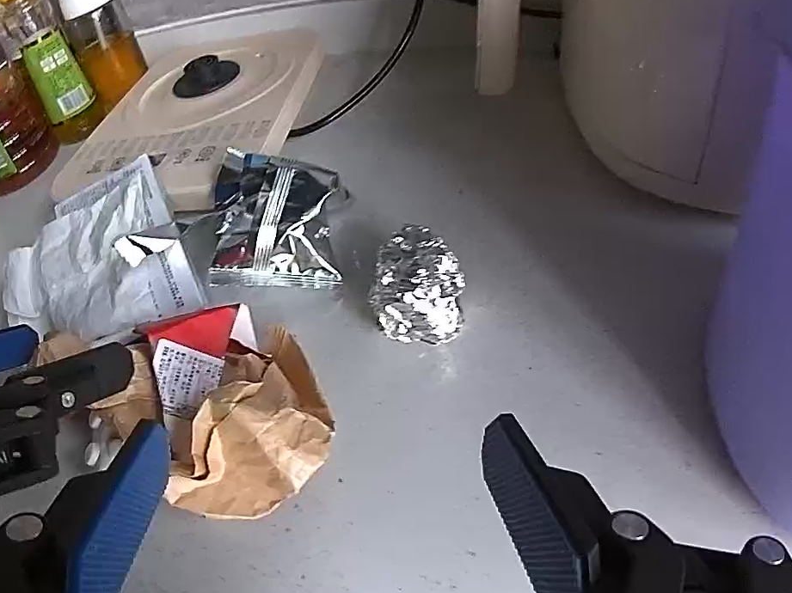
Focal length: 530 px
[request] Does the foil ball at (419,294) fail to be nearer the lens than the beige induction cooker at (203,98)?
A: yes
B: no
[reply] B
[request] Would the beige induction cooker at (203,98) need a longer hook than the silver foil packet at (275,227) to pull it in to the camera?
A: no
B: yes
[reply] B
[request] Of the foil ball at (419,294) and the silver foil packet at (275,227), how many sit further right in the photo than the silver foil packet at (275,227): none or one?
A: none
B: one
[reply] B
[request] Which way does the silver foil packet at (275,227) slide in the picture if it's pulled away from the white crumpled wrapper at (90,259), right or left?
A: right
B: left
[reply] A
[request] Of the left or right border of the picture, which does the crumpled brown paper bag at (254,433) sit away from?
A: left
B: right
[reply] B
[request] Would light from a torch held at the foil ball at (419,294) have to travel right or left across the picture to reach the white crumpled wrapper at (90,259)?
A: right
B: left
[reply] B
